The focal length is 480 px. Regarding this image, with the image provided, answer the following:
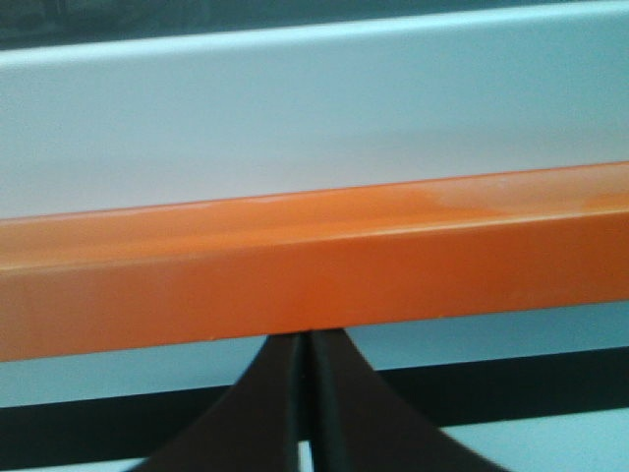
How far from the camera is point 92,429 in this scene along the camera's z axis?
17.1cm

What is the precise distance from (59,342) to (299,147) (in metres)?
0.073

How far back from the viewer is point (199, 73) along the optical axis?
11.9cm

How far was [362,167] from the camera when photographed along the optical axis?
132mm

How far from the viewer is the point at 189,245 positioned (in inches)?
4.07

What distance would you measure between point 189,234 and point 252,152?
0.101ft

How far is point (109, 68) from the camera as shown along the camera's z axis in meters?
0.118

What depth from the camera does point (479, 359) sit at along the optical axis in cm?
17.0

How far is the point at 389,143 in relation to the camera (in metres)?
0.130

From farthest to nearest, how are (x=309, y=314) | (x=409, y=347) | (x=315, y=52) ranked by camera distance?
1. (x=409, y=347)
2. (x=315, y=52)
3. (x=309, y=314)

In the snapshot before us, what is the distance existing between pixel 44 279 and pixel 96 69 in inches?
2.06

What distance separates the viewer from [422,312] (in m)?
0.104

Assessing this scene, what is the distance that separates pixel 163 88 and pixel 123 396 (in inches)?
4.27

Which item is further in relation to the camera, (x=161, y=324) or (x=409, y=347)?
(x=409, y=347)

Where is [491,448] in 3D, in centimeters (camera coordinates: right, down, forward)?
(6.8, 8.4, 17.5)

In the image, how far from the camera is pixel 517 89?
12.6 centimetres

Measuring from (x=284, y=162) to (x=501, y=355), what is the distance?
0.347ft

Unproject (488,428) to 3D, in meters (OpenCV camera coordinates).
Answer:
(0.068, 0.078, 0.177)

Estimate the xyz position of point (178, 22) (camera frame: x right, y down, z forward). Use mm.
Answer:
(-33, -51, 128)

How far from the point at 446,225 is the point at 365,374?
0.037 metres

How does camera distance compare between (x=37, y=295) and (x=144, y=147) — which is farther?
(x=144, y=147)

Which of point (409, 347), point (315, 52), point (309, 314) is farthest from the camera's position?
point (409, 347)

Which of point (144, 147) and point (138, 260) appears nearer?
point (138, 260)
